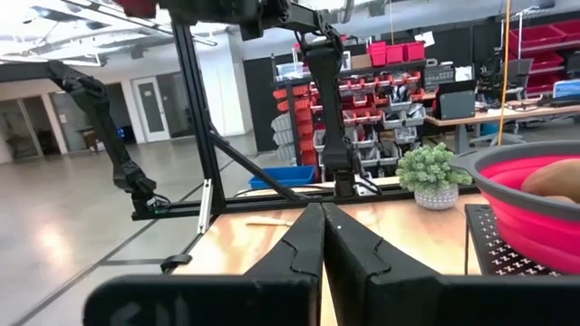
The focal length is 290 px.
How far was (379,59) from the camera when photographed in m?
2.156

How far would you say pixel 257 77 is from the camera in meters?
4.540

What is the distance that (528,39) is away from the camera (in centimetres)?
396.6

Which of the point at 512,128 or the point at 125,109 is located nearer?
the point at 512,128

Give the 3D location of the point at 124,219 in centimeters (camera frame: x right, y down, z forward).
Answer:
(-185.6, 61.8, 323.5)

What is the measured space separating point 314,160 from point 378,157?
699 mm

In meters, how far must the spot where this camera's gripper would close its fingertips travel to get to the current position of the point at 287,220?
0.634

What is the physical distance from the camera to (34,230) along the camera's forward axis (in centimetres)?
325.1

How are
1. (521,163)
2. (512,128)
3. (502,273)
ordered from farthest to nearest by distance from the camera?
(512,128) > (521,163) > (502,273)

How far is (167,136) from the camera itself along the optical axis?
17.718 ft

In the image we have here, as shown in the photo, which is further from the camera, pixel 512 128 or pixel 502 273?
pixel 512 128

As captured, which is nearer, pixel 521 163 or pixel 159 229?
pixel 521 163

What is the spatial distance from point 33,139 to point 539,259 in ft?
22.541

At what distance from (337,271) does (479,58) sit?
206.81 inches

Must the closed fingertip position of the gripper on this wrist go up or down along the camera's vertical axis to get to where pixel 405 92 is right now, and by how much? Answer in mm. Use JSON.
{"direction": "up", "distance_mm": 554}

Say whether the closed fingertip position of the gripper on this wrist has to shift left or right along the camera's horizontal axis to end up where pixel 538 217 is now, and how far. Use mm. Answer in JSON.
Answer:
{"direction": "right", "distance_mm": 180}

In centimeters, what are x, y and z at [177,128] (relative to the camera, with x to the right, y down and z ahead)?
(-209.8, -66.0, 536.2)

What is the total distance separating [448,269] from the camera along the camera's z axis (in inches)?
18.79

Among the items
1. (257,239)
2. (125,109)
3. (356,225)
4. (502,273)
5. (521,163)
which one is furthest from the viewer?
(125,109)

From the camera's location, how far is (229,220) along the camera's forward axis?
30.95 inches

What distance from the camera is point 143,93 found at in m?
5.270

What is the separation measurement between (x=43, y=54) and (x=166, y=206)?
17.783ft

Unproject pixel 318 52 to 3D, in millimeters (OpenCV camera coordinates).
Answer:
(61, -252, 657)

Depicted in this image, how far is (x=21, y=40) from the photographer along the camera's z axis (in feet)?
14.144

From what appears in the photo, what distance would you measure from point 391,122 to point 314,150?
2.683 ft

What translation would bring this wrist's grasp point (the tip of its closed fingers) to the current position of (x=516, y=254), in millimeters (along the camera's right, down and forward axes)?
(205, 69, 169)

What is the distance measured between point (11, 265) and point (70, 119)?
12.020 feet
